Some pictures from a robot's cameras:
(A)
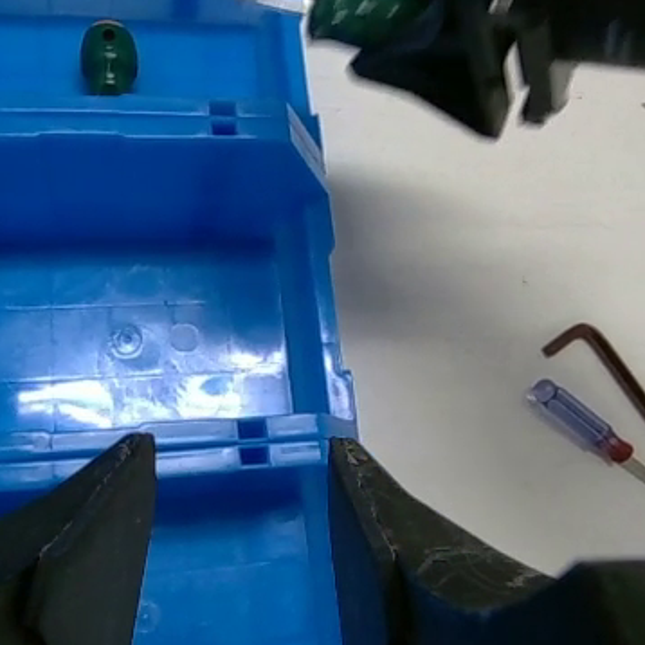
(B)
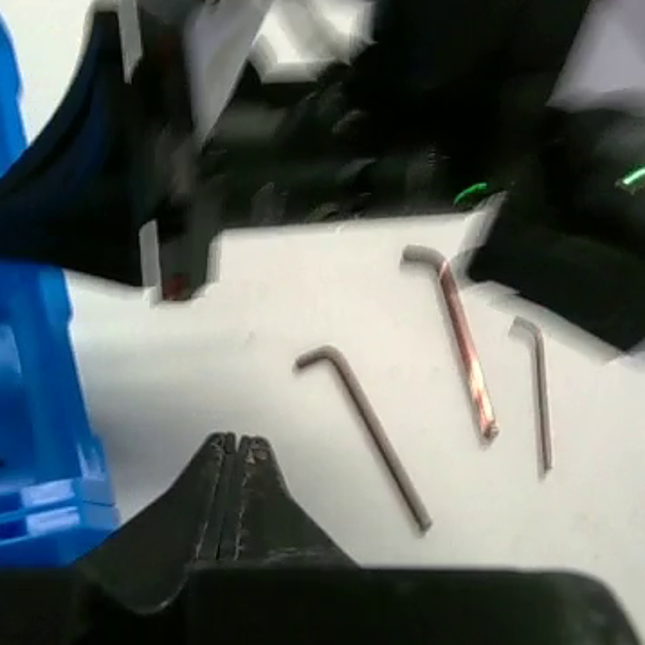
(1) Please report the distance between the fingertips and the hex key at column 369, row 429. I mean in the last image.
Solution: 41 cm
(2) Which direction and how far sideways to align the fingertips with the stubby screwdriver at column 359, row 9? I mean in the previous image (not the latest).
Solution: 4 cm right
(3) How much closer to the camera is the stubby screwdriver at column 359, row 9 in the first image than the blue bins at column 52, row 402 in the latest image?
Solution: 9 cm
